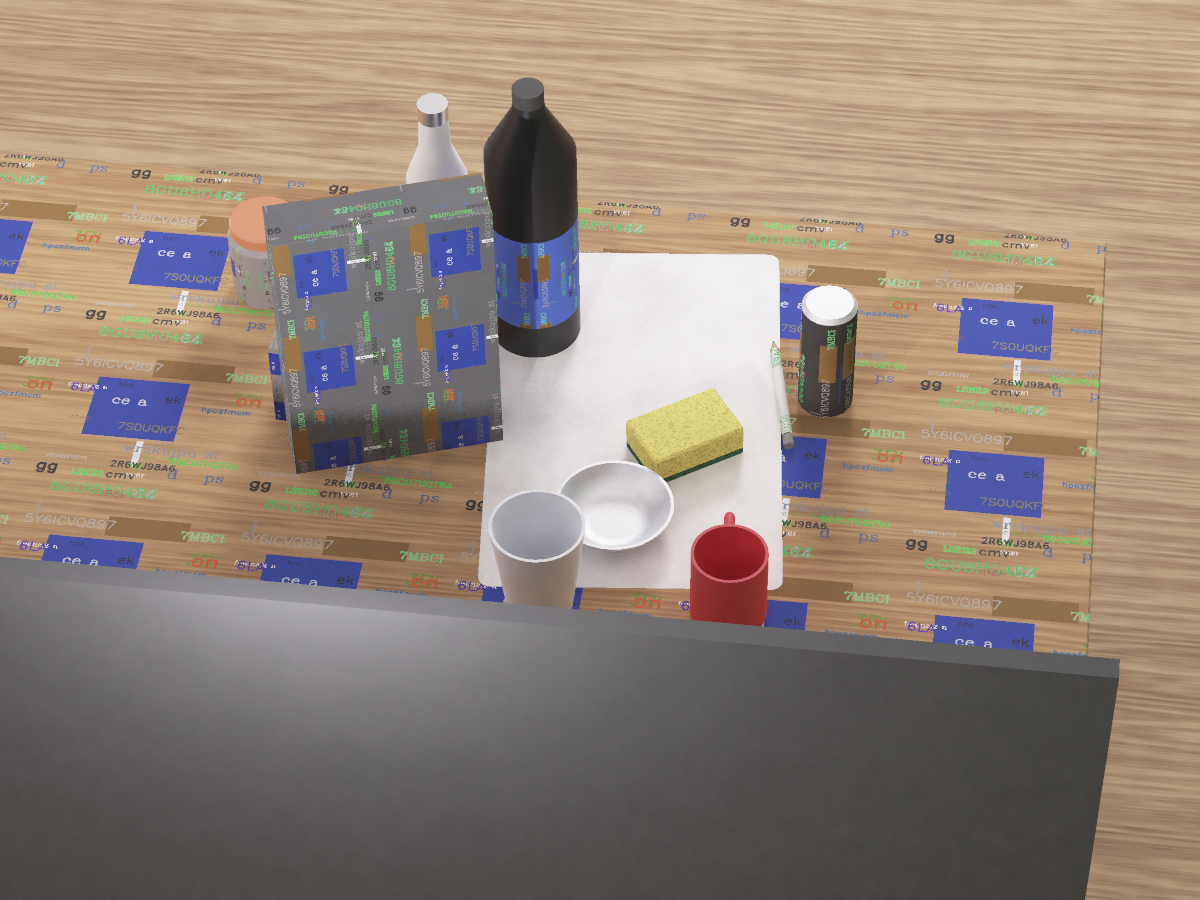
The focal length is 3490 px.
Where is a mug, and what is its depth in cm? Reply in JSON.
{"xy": [729, 575], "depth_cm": 320.8}
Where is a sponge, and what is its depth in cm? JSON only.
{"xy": [685, 435], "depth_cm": 329.7}
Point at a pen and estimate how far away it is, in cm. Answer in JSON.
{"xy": [781, 397], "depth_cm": 336.3}
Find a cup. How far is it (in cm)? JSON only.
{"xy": [538, 547], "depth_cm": 319.8}
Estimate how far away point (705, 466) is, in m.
3.314
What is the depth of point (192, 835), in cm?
313.8
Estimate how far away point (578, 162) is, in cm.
458.2
